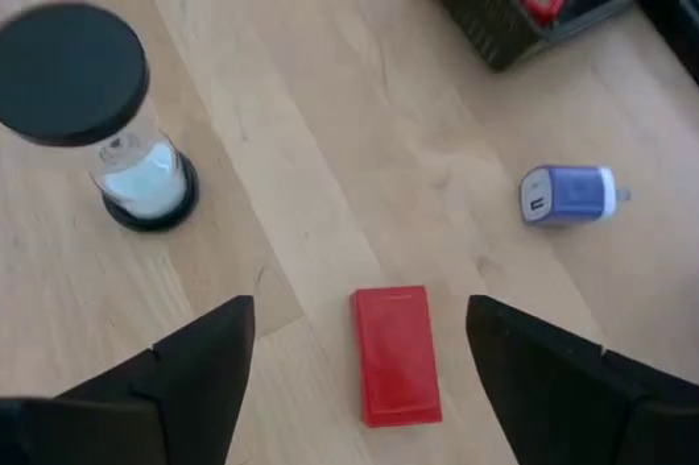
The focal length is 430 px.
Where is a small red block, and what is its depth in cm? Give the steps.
Location: (400, 397)
Edges: (391, 288), (402, 425)
Span in the image = √((402 − 391)² + (425 − 288)²) = 137 px
Physical span ≈ 5.9 cm
Distance = focal length × physical span ÷ span in the image = 430 × 5.9 ÷ 137 = 18.5 cm
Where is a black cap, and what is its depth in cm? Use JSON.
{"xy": [62, 77], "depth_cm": 12.0}
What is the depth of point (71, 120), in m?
0.117
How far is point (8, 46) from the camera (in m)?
0.121
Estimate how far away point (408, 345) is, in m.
0.193
